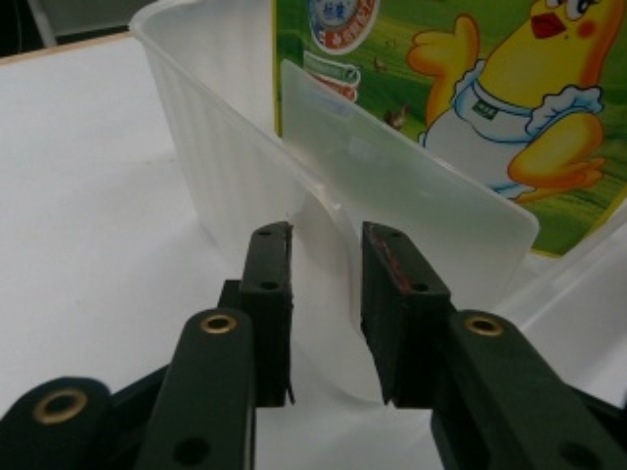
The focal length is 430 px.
Where in the image do you see a translucent wall, and how far from the camera (in cm)?
(x=232, y=167), 11.5 centimetres
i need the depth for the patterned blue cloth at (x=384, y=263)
I don't see the patterned blue cloth anywhere in the frame.
